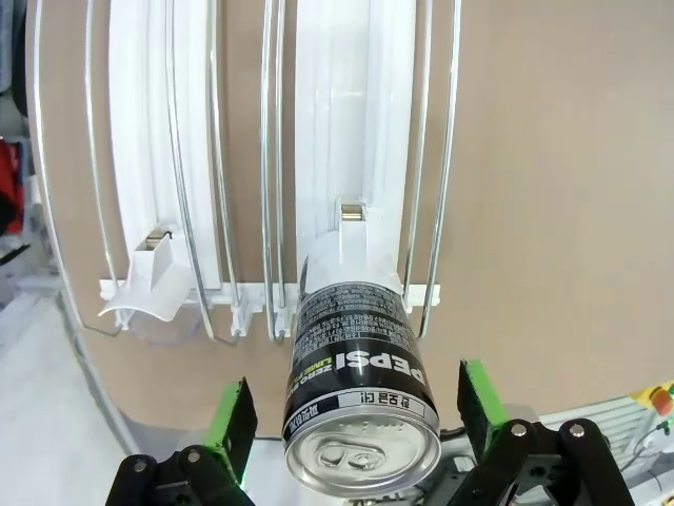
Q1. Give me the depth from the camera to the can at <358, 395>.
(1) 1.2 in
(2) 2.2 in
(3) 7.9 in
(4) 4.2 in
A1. (4)

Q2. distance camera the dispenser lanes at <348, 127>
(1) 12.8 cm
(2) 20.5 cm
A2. (2)

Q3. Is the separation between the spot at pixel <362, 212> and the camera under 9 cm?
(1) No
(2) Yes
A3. (1)

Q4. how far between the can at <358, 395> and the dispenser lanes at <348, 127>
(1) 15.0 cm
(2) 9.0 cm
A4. (1)

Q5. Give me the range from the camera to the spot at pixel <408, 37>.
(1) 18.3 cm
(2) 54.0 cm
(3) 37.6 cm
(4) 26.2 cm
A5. (1)

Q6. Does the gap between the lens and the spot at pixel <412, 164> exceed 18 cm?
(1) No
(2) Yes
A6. (2)

